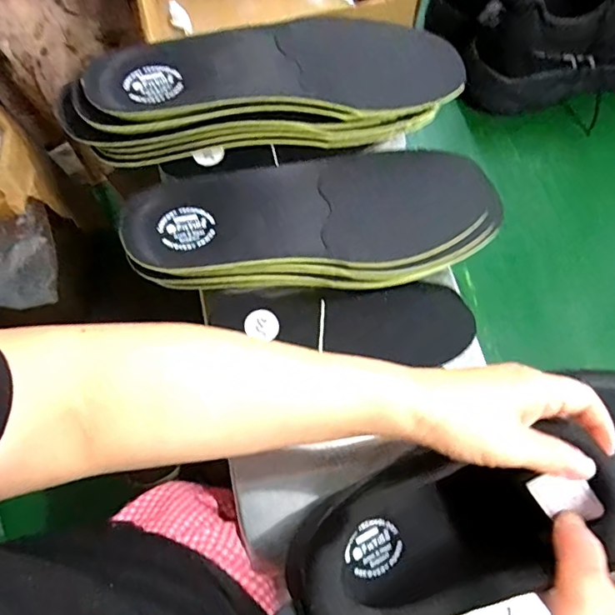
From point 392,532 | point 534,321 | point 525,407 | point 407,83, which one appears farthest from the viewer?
point 534,321

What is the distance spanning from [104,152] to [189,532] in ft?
1.007

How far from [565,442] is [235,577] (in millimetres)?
240

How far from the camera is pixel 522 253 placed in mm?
523

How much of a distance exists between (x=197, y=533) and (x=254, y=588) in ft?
0.213

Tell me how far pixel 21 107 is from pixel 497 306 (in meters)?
1.057

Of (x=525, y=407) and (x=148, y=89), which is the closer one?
(x=525, y=407)

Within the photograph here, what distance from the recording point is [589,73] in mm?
555

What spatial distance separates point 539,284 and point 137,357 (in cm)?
41.0

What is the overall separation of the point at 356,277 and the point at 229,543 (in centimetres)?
22.7

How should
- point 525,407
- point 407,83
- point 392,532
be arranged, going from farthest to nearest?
1. point 407,83
2. point 392,532
3. point 525,407

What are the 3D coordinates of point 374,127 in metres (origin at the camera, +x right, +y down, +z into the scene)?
(0.056, -0.150, 0.433)

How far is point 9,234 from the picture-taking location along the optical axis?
2.814 ft

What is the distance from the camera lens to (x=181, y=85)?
39.2 centimetres

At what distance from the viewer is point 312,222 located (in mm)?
401

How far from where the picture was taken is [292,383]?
0.907 feet

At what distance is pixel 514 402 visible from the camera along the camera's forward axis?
28.0 cm

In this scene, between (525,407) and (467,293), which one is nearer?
(525,407)

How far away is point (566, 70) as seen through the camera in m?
0.538

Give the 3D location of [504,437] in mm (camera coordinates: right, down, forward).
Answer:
(106, 69, 278)

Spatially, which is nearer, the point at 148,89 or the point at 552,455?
the point at 552,455

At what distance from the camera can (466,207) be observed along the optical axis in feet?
1.406

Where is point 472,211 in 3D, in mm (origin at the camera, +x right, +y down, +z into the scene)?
(136, -79, 428)
